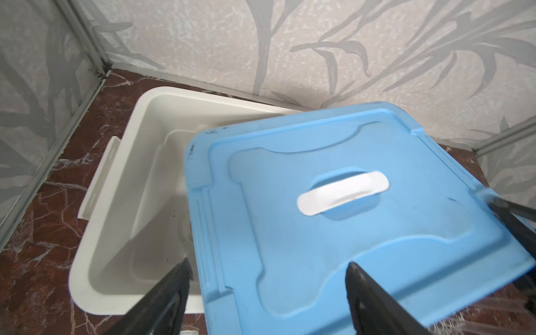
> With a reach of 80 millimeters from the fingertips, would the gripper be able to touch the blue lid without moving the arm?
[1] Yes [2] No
2
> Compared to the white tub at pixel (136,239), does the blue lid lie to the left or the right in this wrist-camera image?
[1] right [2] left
1
